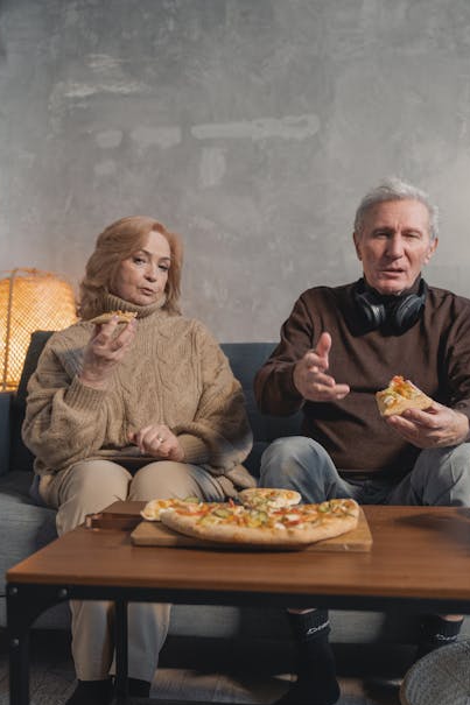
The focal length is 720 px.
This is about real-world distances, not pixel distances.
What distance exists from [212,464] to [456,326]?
0.72 metres

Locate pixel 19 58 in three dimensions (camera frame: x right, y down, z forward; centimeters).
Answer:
(-104, -142, 350)

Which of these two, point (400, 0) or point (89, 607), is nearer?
point (89, 607)

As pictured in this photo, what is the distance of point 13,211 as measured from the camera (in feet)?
11.5

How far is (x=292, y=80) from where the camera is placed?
10.8 feet

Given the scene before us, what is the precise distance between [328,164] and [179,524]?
255cm

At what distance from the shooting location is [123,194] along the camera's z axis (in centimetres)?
343

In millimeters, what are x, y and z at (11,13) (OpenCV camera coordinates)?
(-1085, -1645, 3519)

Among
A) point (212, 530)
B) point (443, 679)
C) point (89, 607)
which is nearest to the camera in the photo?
point (212, 530)

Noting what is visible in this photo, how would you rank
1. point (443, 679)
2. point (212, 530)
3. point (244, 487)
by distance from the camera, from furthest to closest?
point (244, 487) > point (443, 679) > point (212, 530)

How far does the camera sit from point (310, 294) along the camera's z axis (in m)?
1.99

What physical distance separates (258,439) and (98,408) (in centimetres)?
70

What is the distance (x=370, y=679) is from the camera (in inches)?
69.1

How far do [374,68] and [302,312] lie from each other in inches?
70.7

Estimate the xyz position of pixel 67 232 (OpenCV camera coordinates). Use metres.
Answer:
(-0.80, -0.57, 3.47)

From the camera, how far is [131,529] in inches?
44.7

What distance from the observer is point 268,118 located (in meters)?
3.31

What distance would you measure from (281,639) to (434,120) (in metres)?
2.41

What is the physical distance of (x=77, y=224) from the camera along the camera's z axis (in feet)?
11.3

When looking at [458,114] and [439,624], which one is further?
[458,114]

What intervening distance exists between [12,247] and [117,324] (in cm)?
194

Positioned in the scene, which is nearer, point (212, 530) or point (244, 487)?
point (212, 530)

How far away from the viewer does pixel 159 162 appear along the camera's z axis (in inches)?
134
